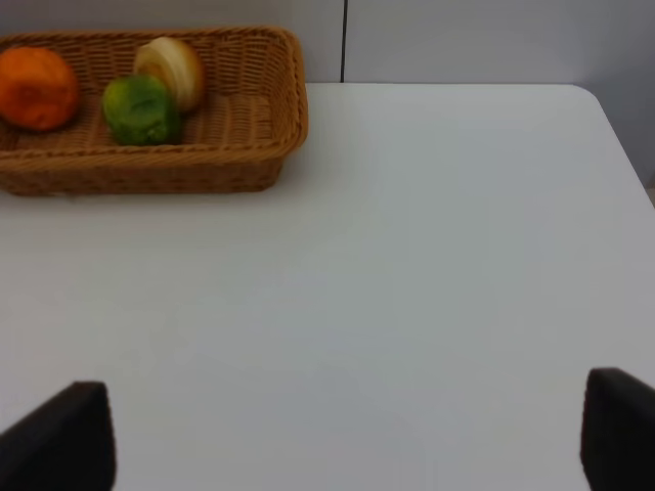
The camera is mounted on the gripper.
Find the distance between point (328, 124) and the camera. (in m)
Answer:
0.631 m.
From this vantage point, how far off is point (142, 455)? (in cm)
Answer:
38.7 cm.
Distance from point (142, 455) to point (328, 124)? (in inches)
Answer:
14.7 in.
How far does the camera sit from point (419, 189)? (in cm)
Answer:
56.4 cm.
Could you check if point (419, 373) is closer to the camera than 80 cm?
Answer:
Yes.
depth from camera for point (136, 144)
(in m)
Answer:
0.532 m.
